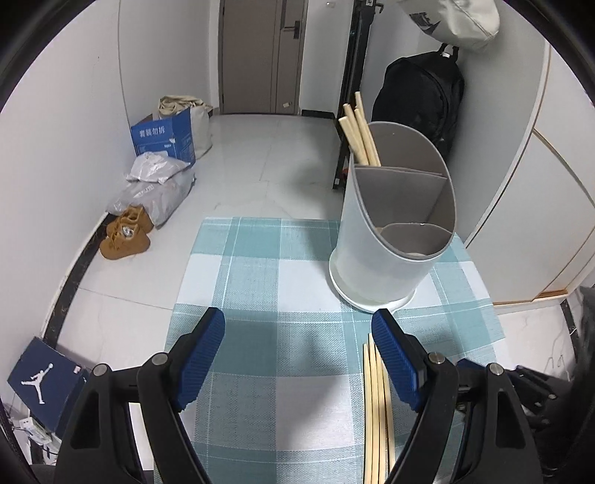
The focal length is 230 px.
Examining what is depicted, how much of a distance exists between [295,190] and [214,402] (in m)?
1.094

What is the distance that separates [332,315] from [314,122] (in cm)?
225.4

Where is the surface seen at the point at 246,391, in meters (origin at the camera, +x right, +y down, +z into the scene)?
(-0.047, 0.127, 0.183)

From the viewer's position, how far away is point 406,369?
0.231ft

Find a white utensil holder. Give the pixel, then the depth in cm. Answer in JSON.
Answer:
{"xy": [391, 238], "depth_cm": 18.1}

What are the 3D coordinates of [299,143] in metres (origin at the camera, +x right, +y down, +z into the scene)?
(0.020, -0.842, 1.601)

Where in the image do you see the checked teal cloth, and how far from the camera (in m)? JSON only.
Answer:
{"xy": [268, 268], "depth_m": 0.283}

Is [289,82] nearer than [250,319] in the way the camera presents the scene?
No

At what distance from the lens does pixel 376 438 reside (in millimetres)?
153

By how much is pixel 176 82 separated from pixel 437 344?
6.633 ft

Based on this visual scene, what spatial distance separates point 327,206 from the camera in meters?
1.083

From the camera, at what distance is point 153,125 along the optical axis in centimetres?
88.9

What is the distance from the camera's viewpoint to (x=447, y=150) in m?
0.377

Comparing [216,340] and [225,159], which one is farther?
[225,159]

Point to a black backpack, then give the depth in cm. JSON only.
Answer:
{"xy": [420, 100], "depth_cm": 31.9}

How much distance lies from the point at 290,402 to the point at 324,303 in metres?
0.117

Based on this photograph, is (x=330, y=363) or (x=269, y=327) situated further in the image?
(x=269, y=327)

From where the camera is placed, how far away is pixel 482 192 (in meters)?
0.322

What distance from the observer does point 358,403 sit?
18.1 centimetres

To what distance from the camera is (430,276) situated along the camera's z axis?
0.957 ft
